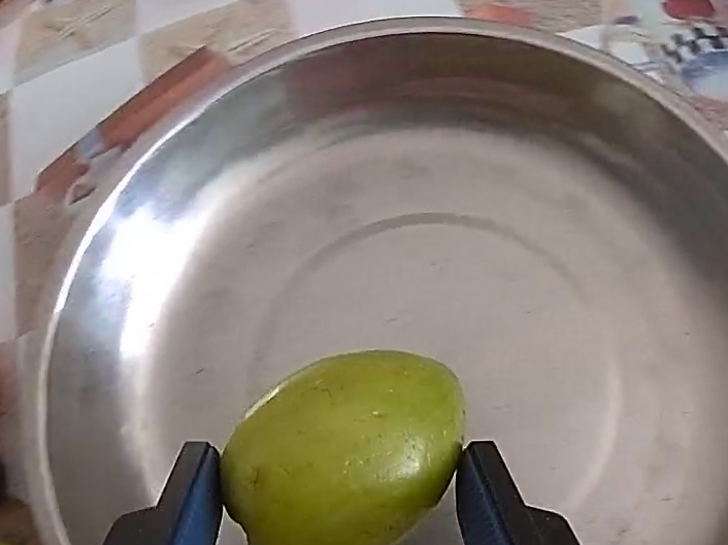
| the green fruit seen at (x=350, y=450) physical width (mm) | 48 |
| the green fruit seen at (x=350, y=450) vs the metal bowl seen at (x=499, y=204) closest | green fruit |
